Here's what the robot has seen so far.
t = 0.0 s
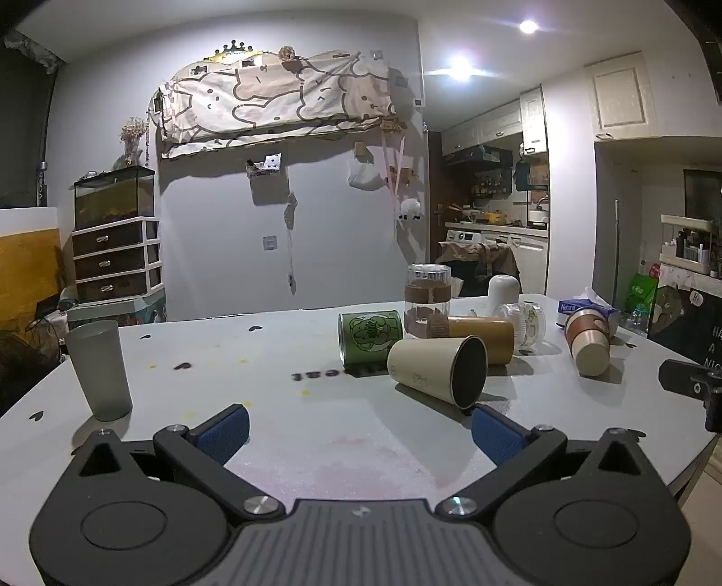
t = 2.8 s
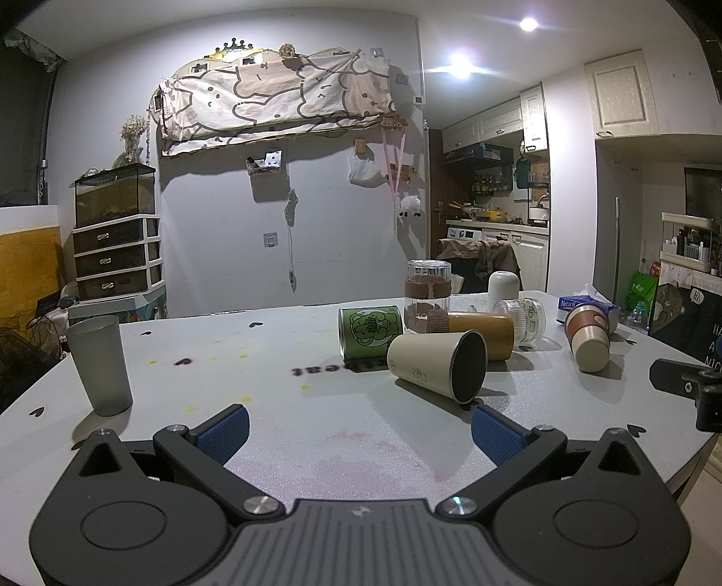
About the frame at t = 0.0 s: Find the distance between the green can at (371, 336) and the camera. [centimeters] 45.2
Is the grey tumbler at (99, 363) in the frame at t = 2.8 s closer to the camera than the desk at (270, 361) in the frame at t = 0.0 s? Yes.
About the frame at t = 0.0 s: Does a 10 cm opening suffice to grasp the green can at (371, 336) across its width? Yes.
